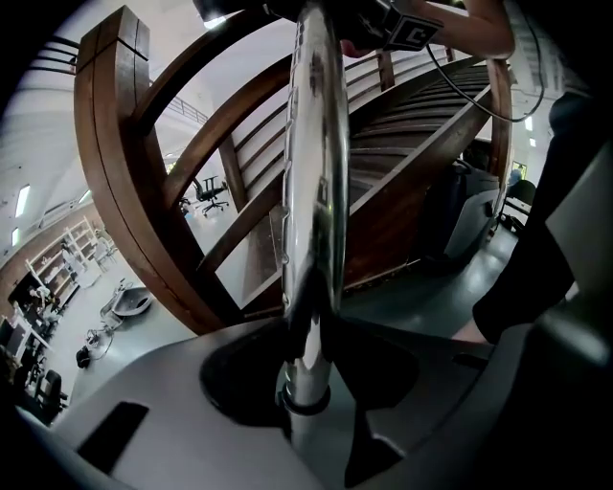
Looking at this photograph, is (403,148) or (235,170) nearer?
(403,148)

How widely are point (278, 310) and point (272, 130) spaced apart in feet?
5.54

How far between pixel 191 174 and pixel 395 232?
31.10 inches

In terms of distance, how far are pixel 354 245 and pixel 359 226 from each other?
9.1 cm

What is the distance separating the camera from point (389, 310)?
2.290 feet

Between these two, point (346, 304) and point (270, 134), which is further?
point (270, 134)

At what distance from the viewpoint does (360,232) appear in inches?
22.87

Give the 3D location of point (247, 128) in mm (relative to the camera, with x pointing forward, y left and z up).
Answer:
(1214, 617, 1246)

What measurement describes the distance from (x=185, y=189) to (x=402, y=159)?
863 mm

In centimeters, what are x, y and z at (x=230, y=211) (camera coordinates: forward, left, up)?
(275.9, 157.0, 72.6)

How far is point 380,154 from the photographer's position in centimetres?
72.1

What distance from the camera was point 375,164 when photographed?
0.77 m

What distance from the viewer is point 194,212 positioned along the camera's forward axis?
307.9 cm

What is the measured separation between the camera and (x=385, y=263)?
0.75 meters

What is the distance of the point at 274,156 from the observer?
1.44 meters

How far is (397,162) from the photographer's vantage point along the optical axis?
615 mm

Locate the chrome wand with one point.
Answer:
(315,190)

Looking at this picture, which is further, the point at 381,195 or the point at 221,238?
the point at 381,195
